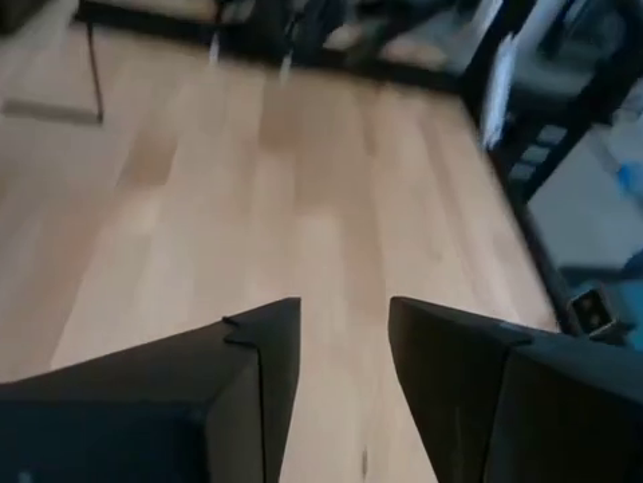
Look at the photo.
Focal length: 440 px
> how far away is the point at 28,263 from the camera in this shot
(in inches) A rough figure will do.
14 in.
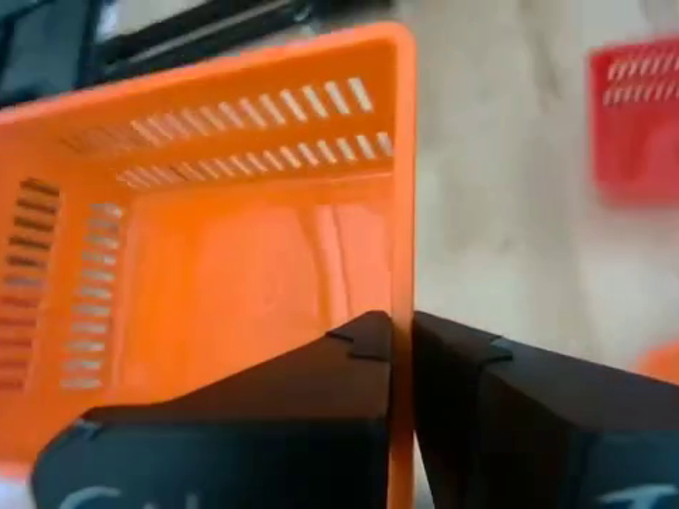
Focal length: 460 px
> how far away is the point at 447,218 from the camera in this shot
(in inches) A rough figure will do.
15 in.
